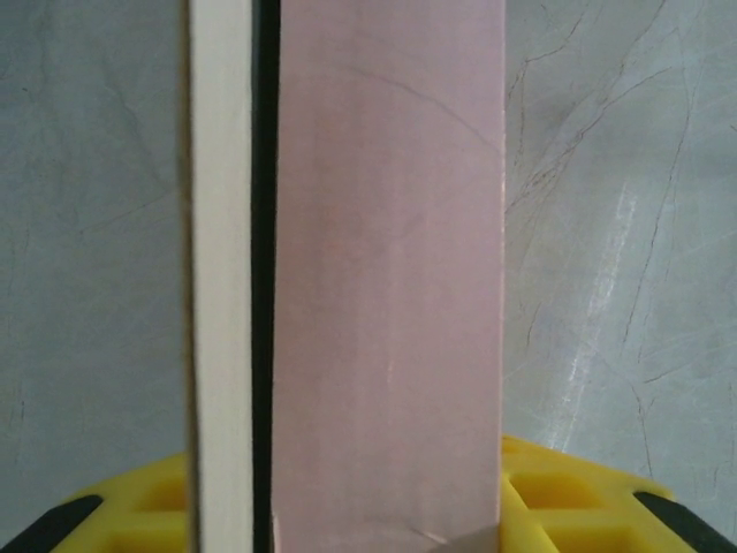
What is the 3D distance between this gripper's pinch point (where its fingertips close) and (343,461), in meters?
0.038

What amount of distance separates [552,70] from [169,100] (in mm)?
161

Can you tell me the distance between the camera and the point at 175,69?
7.52 inches

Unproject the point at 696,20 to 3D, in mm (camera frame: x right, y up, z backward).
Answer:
(136, 105, -183)

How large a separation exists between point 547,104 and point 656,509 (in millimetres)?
166

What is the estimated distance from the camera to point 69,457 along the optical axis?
7.52 inches

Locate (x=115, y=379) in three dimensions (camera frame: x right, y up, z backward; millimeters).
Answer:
(-105, -43, -191)

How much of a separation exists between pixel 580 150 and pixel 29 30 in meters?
0.240

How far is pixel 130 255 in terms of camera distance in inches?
7.52

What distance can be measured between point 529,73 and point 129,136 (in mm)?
170

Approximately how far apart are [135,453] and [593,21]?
263 millimetres

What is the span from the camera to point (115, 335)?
191 millimetres

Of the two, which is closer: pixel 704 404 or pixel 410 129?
pixel 410 129

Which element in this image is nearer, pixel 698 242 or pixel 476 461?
pixel 476 461

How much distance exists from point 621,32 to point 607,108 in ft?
0.105

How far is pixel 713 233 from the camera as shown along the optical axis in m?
0.182

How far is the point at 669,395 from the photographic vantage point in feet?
0.596

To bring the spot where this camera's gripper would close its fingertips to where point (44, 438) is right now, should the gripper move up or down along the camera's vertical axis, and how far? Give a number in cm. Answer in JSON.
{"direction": "down", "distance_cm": 3.4}

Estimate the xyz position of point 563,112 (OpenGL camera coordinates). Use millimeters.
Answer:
(83, 68, -185)

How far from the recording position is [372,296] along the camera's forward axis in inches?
2.27

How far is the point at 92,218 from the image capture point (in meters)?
0.192

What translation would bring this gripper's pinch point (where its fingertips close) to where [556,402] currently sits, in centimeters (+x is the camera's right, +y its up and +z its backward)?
(7.9, -1.6, -9.1)

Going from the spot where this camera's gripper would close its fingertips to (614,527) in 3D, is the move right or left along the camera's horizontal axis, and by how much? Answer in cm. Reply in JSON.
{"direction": "right", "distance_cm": 3.1}

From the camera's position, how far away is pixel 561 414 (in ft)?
0.602
